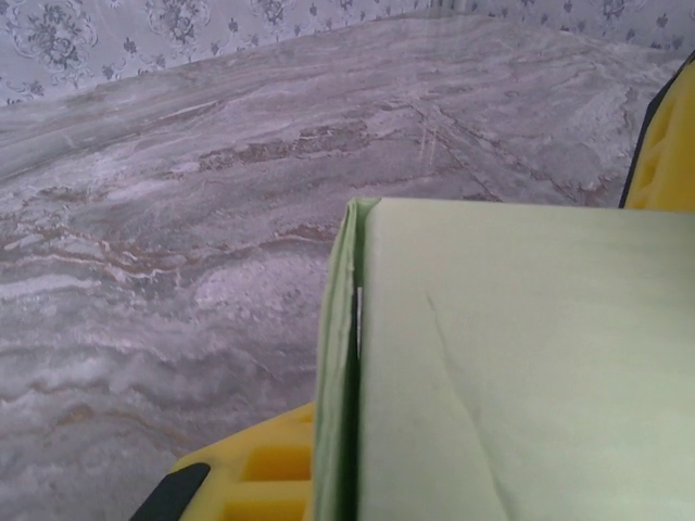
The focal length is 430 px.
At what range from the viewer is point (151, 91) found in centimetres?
36.1

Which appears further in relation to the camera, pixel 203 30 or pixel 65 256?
pixel 203 30

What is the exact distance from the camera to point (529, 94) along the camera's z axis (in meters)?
0.355

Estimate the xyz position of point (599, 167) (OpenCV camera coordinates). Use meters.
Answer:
(0.154, -0.058, 0.264)

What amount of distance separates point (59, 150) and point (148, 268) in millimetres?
155

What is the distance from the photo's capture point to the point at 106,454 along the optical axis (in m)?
0.130

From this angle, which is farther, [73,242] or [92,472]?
[73,242]

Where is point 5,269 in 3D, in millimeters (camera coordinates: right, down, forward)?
(-159, 4, 193)

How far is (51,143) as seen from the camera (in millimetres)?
288

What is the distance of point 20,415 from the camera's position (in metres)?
0.140

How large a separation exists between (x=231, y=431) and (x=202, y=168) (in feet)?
0.579

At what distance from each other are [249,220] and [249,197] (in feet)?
0.076

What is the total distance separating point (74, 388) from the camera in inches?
5.81

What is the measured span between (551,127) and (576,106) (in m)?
0.052

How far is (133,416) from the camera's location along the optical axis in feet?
0.459

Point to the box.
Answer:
(521, 369)

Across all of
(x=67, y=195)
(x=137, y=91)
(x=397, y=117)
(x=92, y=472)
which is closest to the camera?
(x=92, y=472)

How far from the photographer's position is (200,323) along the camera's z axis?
0.169 meters
